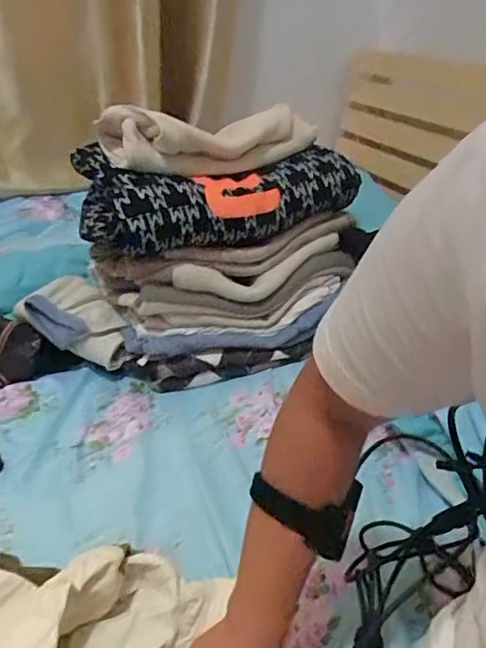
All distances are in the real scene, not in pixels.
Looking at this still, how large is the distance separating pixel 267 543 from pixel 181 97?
1.13 metres

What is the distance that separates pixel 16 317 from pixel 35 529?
38.0 cm

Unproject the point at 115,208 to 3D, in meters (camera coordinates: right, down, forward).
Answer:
(-0.171, -0.157, 0.735)

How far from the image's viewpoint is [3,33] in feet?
3.15

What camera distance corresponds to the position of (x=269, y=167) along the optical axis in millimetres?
851

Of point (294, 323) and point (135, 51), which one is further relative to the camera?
point (135, 51)

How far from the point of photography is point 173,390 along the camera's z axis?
0.83m

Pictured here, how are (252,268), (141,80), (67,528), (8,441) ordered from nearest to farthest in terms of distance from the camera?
(67,528), (8,441), (252,268), (141,80)

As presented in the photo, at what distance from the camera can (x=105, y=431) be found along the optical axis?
2.530 ft

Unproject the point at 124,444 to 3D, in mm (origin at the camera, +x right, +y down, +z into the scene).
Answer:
(-158, 160, 754)

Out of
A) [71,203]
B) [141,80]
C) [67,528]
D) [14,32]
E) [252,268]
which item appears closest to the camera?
[67,528]

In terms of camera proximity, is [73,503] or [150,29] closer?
[73,503]

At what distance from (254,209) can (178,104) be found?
26.22 inches

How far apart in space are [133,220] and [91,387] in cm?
27.5

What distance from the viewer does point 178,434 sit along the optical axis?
2.540ft

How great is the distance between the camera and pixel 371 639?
49.0cm

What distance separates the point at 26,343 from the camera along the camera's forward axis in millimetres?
889

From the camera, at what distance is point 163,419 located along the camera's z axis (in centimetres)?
78.9

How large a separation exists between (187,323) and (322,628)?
0.43 m

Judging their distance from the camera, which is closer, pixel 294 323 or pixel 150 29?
pixel 294 323

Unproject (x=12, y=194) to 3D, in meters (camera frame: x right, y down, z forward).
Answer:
(-0.478, -0.269, 1.135)

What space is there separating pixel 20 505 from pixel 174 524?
18.3cm

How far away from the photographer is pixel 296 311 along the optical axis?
0.89 metres
